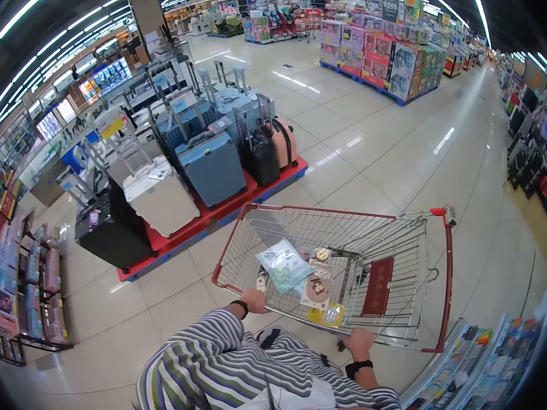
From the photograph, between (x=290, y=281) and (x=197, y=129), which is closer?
(x=290, y=281)

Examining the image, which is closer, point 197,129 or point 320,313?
point 320,313

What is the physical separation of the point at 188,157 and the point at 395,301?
1.271 metres

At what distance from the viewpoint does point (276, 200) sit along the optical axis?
183.6 centimetres

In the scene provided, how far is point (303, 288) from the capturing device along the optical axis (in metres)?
0.956

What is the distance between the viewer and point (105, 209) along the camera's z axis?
1038 millimetres

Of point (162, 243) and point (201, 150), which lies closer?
point (201, 150)

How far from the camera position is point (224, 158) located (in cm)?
122.5

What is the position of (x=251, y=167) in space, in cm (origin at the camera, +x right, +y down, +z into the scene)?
(-17.2, -29.7, 163.3)

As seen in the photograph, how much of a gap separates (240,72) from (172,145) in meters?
0.788

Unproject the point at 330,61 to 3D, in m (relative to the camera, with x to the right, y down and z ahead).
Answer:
(1.205, -2.854, 3.387)

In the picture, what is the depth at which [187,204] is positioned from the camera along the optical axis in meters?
1.304

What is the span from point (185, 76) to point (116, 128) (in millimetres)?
2456

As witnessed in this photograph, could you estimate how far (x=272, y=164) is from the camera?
5.559 feet

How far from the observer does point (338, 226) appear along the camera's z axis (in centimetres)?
92.5

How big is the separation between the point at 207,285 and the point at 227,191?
77.9 centimetres

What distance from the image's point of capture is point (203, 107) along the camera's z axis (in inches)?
50.28

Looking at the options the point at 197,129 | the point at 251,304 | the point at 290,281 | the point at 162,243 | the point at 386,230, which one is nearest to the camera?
the point at 251,304

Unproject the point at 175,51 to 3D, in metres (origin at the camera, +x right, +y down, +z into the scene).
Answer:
(-2.373, -3.802, 3.714)

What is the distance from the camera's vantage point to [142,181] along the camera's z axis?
104.4 cm

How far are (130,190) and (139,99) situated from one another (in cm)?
234.8

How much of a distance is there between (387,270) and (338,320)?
376mm

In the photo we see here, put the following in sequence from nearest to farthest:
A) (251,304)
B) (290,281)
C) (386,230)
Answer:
(251,304) < (386,230) < (290,281)
